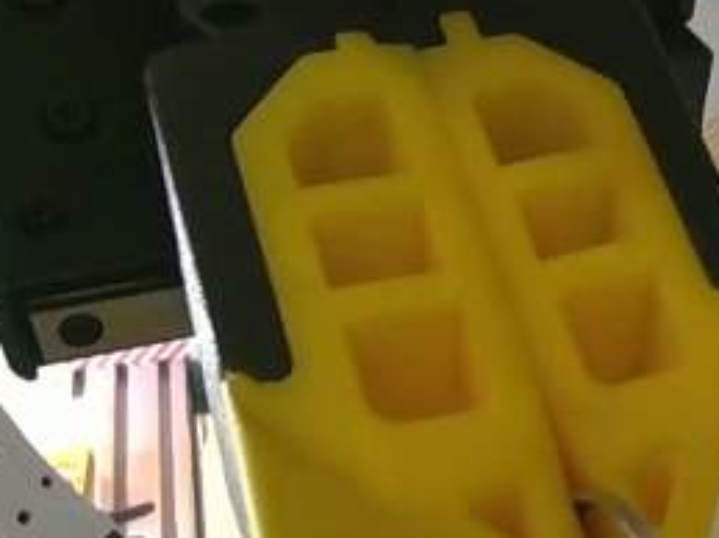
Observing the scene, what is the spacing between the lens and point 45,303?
0.148 meters

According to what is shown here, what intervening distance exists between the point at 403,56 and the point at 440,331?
3.1 centimetres

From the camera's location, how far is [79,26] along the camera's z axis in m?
0.123

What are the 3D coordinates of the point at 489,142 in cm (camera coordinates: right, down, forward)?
(1.3, -1.2, 10.9)

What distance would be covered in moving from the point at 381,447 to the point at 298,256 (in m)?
0.019

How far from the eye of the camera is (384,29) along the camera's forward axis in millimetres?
116

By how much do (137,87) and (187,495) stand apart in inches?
24.18

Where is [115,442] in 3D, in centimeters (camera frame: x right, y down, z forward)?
(-16.4, 11.9, 75.9)

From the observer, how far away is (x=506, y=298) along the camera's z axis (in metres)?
0.096

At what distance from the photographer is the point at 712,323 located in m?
0.095

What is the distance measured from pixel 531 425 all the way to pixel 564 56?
1.65 inches

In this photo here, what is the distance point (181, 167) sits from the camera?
0.102 meters

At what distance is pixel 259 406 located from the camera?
0.290ft

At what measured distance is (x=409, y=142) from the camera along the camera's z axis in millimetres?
104

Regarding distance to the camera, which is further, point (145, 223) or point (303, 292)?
point (145, 223)

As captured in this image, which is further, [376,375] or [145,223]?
[145,223]

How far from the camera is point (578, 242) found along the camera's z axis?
10.4cm

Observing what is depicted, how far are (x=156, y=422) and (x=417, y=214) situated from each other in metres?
0.696

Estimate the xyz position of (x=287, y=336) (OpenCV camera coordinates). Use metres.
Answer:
(-0.006, 0.006, 0.092)

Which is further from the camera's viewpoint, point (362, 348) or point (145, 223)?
point (145, 223)
